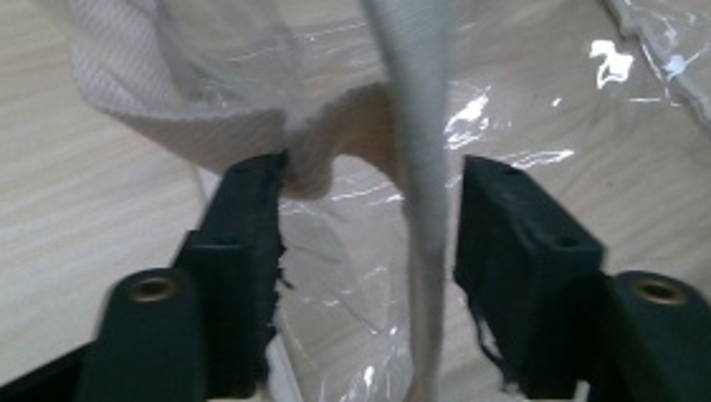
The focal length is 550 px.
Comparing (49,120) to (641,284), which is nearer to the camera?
(641,284)

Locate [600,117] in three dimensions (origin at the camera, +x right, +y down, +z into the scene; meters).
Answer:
(0.124, -0.043, 0.284)

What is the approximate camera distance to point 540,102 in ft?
0.930

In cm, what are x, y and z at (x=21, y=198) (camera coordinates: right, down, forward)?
(-14.8, -0.1, 23.3)

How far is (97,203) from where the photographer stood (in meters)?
0.237

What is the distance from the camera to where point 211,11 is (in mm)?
282

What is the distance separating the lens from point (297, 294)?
231mm

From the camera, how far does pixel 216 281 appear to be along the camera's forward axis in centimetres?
7.5

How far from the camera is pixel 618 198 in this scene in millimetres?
266

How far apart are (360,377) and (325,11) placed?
0.188m

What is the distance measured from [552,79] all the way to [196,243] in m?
0.258

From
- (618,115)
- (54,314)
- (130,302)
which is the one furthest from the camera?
(618,115)

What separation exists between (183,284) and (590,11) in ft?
1.021

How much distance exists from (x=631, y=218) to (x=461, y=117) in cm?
9.1

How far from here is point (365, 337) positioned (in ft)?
0.747

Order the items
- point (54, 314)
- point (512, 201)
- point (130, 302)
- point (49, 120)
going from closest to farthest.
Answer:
point (130, 302), point (512, 201), point (54, 314), point (49, 120)

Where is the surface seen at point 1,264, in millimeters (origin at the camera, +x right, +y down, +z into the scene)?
(-148, 27, 222)

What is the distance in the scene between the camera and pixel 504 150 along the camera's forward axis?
27.0cm

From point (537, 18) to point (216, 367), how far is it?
0.942 feet

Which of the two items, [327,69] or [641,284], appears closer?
[641,284]

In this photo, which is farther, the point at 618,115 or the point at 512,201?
the point at 618,115

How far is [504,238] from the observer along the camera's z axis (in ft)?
0.284

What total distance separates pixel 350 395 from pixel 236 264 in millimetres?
159
